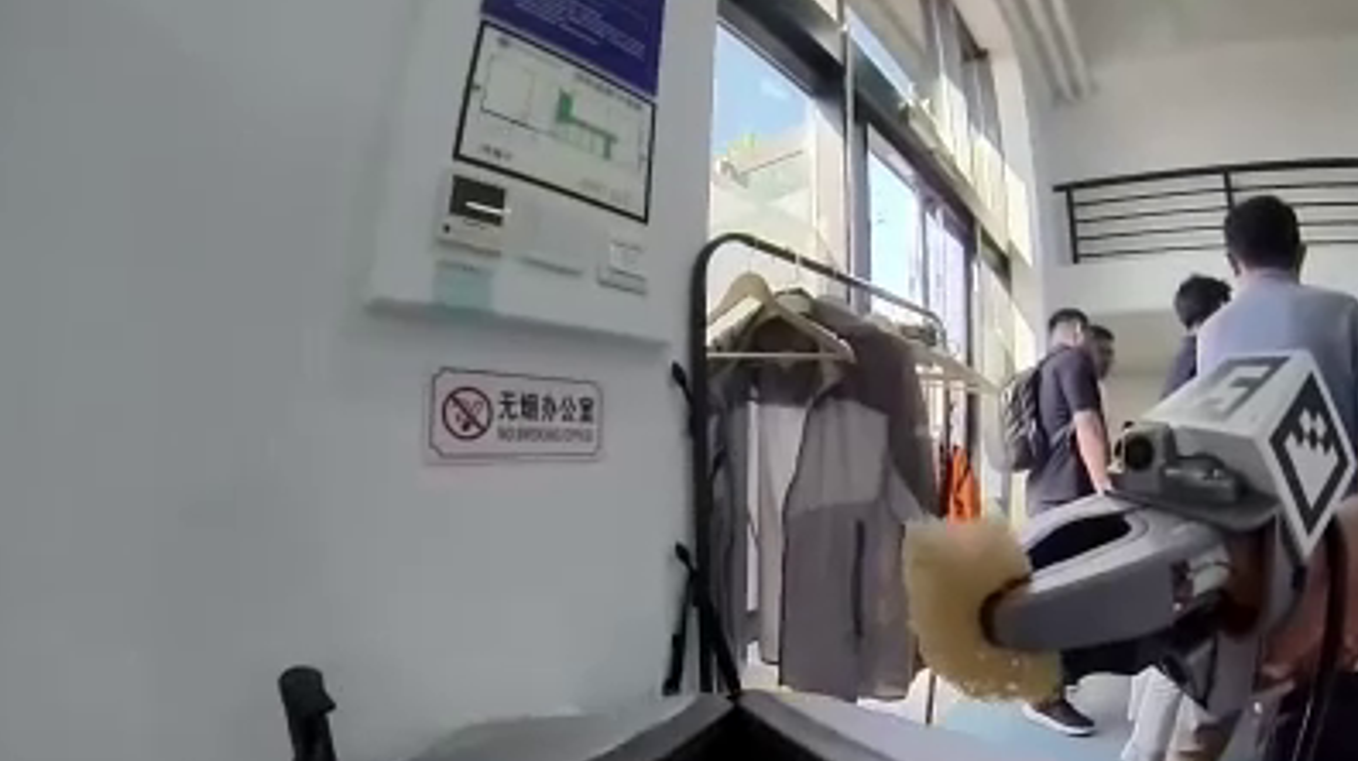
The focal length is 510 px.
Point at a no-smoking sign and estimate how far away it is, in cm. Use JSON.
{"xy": [519, 416], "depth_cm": 65.2}
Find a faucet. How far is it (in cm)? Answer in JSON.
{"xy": [306, 725], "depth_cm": 36.7}
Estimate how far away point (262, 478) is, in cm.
42.5
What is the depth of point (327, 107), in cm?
44.0
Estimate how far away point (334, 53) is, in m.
0.431
